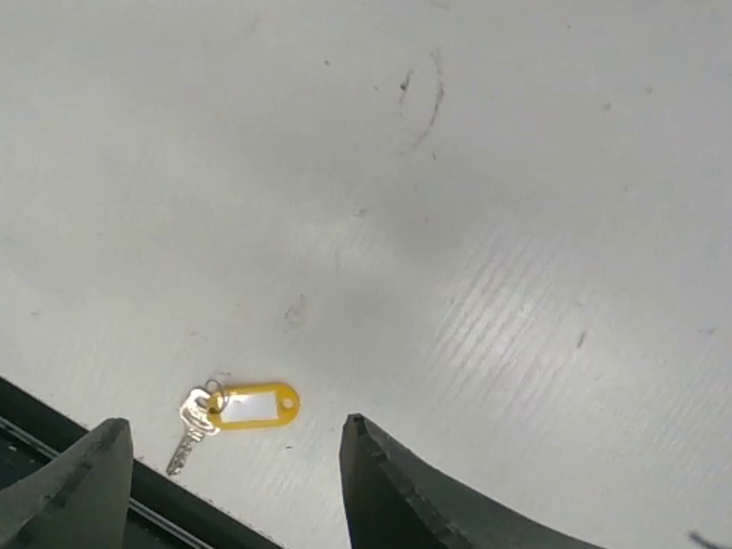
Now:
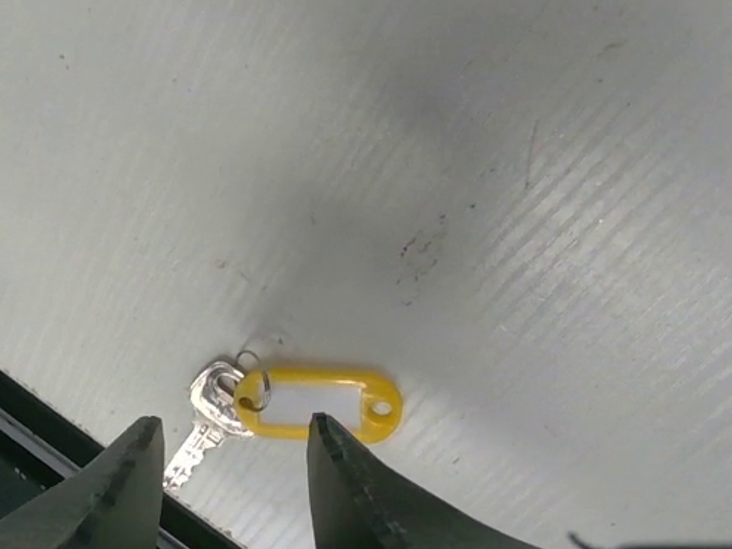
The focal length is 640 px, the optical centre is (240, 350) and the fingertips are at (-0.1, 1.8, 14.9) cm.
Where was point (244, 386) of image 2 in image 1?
[211, 401]
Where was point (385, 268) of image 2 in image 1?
[278, 324]
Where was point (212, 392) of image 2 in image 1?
[192, 408]
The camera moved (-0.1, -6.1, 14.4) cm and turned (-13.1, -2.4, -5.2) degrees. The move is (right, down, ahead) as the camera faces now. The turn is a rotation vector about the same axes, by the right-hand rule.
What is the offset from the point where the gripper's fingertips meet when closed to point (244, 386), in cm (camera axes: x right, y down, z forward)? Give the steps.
In image 1: (211, 401)
Lens distortion: small
With the camera's turn undone = (211, 401) rotated by (13.1, 2.4, 5.2) degrees = (240, 252)
Disparity in y = 252 - 386 = -134 px
Pixels from centre = 252 - 350 = -98 px
Depth = (focal length * move down - pixels from centre * move ahead) / disparity = (640 * (-6.1) - (-98) * 14.4) / (-134) = (-3904 - (-1411.2)) / (-134) = -2492.8 / (-134) = 18.6 cm
Right of the camera = (x - centre x) * depth / focal length = (244 - 240) * 18.6 / 640 = 0.1 cm
Down from the camera = (y - centre y) * depth / focal length = (386 - 350) * 18.6 / 640 = 1.0 cm
Offset = (right, down, depth) - fingertips = (0.1, 1.0, 18.6) - (-0.1, 1.8, 14.9) = (0.2, -0.8, 3.7) cm
Between the fingers? no
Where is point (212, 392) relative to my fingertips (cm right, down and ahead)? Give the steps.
In image 1: (192, 408)
Lens distortion: small
With the camera's turn undone = (192, 408) rotated by (13.1, 2.4, 5.2) degrees = (220, 258)
Disparity in y = 258 - 392 = -134 px
Pixels from centre = 258 - 350 = -92 px
Depth = (focal length * move down - pixels from centre * move ahead) / disparity = (640 * (-6.1) - (-92) * 14.4) / (-134) = (-3904 - (-1324.8)) / (-134) = -2579.2 / (-134) = 19.2 cm
Right of the camera = (x - centre x) * depth / focal length = (212 - 240) * 19.2 / 640 = -0.8 cm
Down from the camera = (y - centre y) * depth / focal length = (392 - 350) * 19.2 / 640 = 1.3 cm
Offset = (right, down, depth) - fingertips = (-0.8, 1.3, 19.2) - (-0.1, 1.8, 14.9) = (-0.7, -0.5, 4.3) cm
Between the fingers? no
